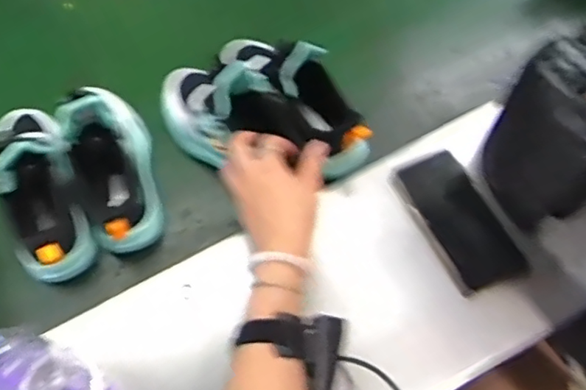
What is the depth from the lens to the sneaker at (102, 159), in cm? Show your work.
Edges: (87, 86), (136, 252)
Actual size parallel to the image plane ≈ 19.1 cm
Size in pixels = √((136 - 87)² + (252 - 86)²) = 173 px
Focal length ≈ 570 px
Depth = focal length · actual size / size in pixels = 570 · 19.1 / 173 = 62.9 cm
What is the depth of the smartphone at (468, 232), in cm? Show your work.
Edges: (418, 159), (498, 282)
Actual size parallel to the image plane ≈ 16.3 cm
Size in pixels = √((498 - 418)² + (282 - 159)²) = 147 px
Depth = focal length · actual size / size in pixels = 570 · 16.3 / 147 = 63.2 cm
